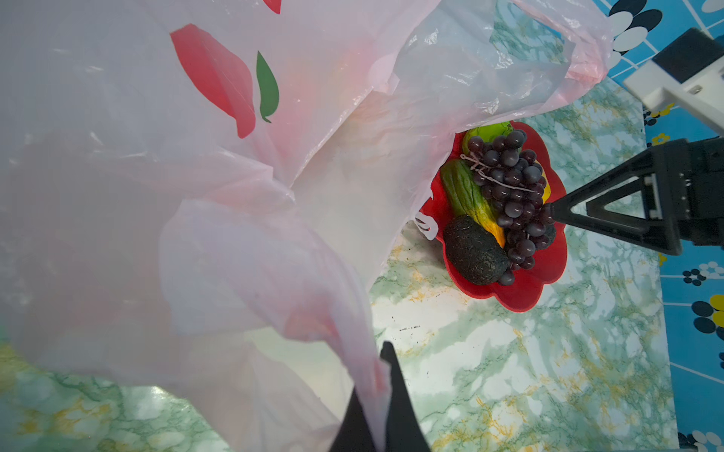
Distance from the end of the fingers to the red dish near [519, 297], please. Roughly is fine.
28 cm
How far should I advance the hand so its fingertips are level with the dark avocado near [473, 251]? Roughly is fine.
17 cm
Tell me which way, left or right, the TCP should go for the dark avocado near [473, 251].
right
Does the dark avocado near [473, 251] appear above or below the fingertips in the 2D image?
above
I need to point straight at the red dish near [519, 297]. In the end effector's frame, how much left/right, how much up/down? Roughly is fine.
right: 18 cm, down: 14 cm
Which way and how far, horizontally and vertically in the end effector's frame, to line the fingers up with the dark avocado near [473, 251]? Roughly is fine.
right: 11 cm, down: 8 cm
